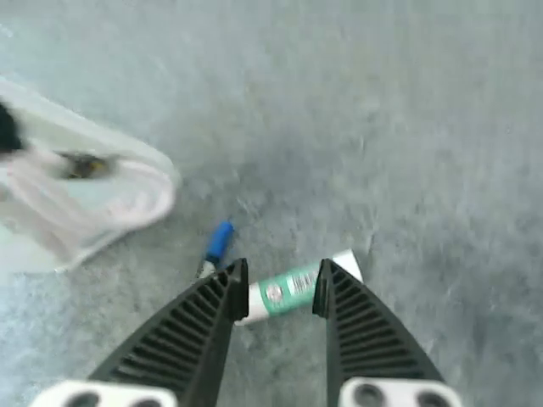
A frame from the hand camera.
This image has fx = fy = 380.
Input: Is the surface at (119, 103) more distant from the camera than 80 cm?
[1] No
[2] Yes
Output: 1
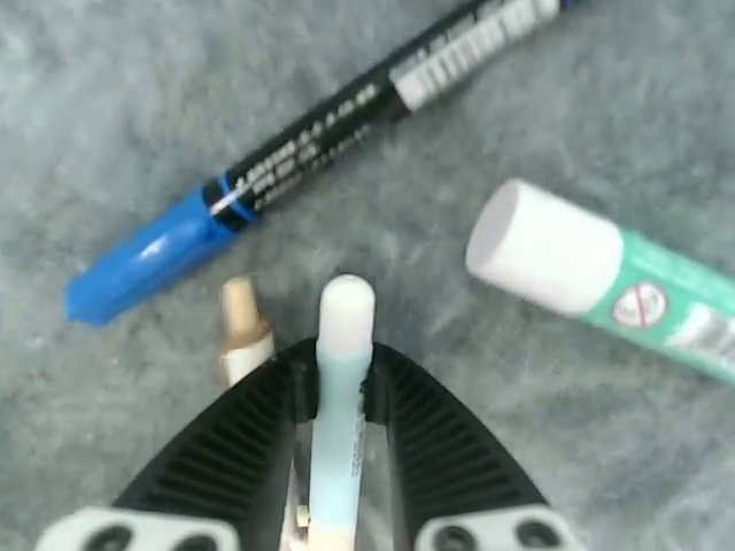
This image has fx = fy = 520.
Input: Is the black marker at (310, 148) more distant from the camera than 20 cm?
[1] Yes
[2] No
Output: 2
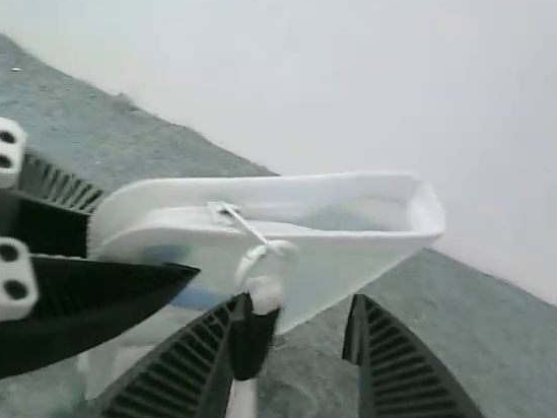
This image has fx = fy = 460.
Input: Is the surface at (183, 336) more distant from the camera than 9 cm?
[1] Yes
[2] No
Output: 1
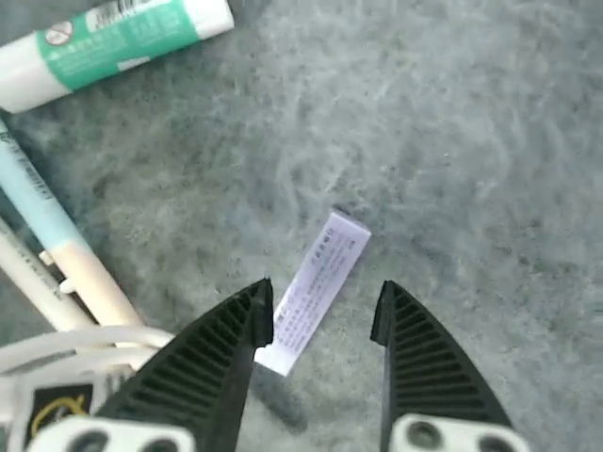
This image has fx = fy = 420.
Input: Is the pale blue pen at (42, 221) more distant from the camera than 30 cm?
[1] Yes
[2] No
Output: 2
